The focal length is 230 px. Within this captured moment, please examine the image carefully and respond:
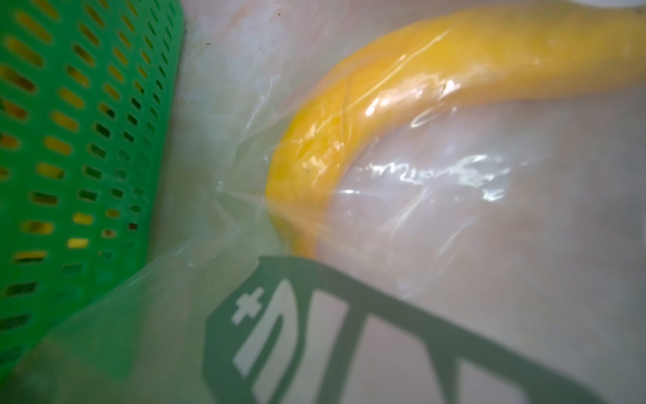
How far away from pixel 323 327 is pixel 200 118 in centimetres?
12.2

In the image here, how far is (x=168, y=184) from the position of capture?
123mm

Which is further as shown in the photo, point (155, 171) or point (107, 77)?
point (155, 171)

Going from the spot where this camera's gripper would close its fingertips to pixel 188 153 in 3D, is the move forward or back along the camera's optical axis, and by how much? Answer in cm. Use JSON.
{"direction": "forward", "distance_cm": 3.0}

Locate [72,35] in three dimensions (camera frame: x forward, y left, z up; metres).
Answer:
(0.079, 0.086, 0.053)

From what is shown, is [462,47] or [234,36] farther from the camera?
[234,36]

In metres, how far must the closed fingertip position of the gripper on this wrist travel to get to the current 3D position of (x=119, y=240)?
0.095

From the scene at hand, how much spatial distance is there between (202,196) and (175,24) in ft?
0.319

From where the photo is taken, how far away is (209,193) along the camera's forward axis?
11.9 cm

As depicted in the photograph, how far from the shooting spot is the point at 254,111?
12.5 centimetres

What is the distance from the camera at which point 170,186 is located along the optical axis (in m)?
0.123

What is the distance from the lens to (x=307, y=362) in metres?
0.091

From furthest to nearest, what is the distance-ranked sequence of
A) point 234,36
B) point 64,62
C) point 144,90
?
point 234,36, point 144,90, point 64,62

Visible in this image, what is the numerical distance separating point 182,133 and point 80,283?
0.079 metres

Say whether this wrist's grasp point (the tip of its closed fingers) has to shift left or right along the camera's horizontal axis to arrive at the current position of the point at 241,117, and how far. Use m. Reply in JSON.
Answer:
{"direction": "left", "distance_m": 0.044}

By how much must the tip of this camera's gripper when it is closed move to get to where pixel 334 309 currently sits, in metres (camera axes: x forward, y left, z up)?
(0.006, -0.006, 0.004)

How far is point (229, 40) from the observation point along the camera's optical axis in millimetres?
137

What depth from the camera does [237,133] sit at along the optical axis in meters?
0.124

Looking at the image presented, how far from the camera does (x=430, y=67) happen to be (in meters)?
0.080

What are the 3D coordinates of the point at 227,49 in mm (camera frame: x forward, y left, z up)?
(135, 56, 83)

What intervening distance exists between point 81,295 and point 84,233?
0.070 feet

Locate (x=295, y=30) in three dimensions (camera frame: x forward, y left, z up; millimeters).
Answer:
(131, 14, 91)

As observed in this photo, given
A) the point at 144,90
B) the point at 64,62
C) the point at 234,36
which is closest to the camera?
the point at 64,62

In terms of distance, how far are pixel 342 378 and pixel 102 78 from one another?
0.435 feet

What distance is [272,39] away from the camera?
133 mm

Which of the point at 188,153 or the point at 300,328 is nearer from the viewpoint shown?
the point at 300,328

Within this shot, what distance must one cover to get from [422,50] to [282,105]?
0.071 m
